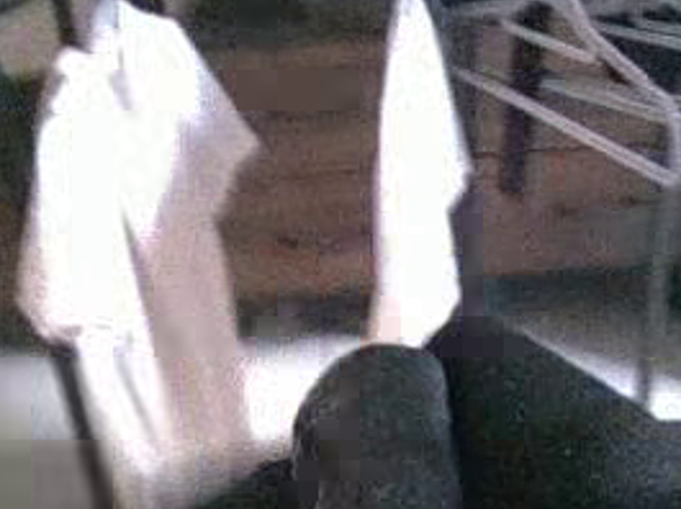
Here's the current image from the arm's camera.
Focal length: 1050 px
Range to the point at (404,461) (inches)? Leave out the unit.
3.2

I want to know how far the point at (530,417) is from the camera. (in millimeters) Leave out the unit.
87

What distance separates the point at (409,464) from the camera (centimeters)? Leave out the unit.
8.0

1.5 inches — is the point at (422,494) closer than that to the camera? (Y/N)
N

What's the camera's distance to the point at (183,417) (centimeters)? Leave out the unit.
92.7

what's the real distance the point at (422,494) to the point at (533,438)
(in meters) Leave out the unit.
0.012

